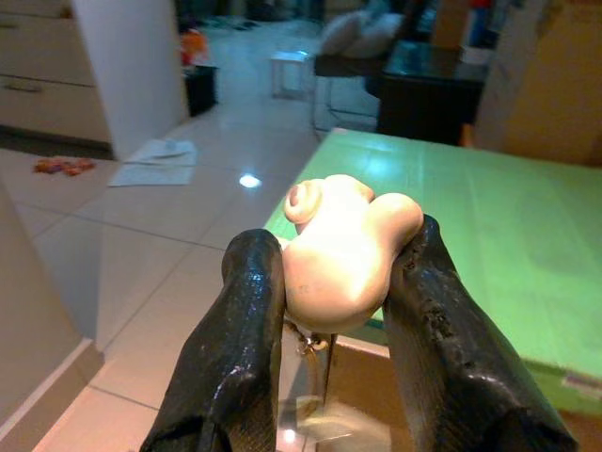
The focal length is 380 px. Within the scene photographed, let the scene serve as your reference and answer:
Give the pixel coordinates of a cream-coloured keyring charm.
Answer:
(343, 249)

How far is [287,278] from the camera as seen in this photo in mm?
88

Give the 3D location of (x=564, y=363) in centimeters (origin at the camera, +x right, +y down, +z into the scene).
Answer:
(20.3, 10.9, 29.9)

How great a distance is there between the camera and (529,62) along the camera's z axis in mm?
600

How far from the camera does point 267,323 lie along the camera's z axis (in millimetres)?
66

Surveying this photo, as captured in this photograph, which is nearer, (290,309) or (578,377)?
(290,309)

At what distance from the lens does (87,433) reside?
78.6 cm

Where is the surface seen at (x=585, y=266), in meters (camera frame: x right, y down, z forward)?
(0.296, 0.045, 0.403)

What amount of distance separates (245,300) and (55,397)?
975mm

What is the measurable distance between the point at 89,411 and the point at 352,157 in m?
0.775

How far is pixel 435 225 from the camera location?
0.090 metres

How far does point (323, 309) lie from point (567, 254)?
442 millimetres

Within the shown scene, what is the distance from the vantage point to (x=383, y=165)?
586 millimetres

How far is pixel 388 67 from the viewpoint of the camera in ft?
3.579

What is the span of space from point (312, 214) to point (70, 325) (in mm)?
932

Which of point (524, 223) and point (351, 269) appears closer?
point (351, 269)

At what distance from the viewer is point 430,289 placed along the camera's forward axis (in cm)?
7.0

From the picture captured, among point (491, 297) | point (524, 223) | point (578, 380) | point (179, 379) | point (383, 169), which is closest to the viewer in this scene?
point (179, 379)
